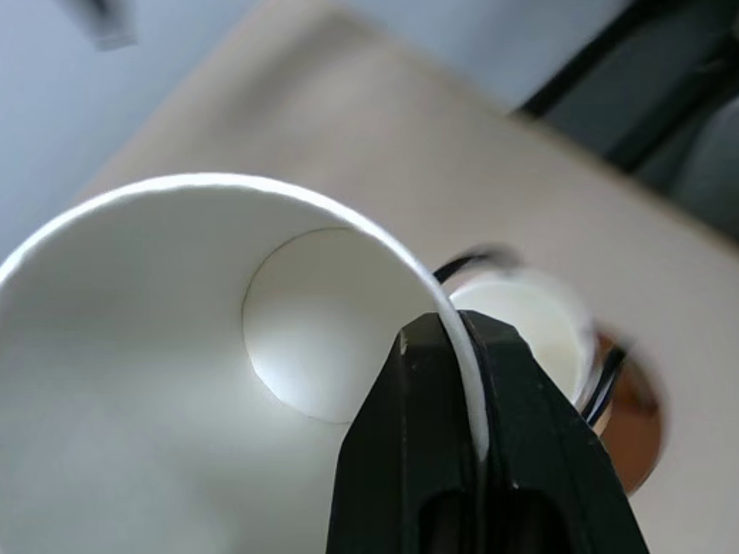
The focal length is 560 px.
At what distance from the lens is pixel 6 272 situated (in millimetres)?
69

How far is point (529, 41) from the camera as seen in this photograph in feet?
2.956

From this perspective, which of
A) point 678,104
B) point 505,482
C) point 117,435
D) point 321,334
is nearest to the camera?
point 505,482

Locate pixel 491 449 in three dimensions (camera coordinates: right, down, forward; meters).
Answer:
(0.014, 0.019, 0.062)

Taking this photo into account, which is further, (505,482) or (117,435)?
(117,435)

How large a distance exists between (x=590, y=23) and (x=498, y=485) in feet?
3.521

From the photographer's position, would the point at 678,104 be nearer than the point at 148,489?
No

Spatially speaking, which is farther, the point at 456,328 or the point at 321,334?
the point at 321,334

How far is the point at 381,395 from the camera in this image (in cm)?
6.8

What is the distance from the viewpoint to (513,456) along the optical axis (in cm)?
5.9

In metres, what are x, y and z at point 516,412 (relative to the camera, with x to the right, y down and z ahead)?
(0.017, 0.016, 0.063)

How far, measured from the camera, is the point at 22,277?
0.070 m

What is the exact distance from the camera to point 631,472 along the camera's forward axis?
270 millimetres

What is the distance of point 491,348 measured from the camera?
7.1cm

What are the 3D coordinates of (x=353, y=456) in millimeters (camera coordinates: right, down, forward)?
(-2, 20, 63)

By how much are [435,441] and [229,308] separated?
0.254 ft

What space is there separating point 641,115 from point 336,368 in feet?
3.182

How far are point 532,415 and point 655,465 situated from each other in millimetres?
250

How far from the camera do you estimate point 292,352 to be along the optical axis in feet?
0.452

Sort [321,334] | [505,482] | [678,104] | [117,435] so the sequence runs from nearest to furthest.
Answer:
[505,482]
[117,435]
[321,334]
[678,104]

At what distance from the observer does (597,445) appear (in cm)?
6.1

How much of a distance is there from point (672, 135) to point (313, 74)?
597 millimetres

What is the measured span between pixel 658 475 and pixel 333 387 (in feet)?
0.682
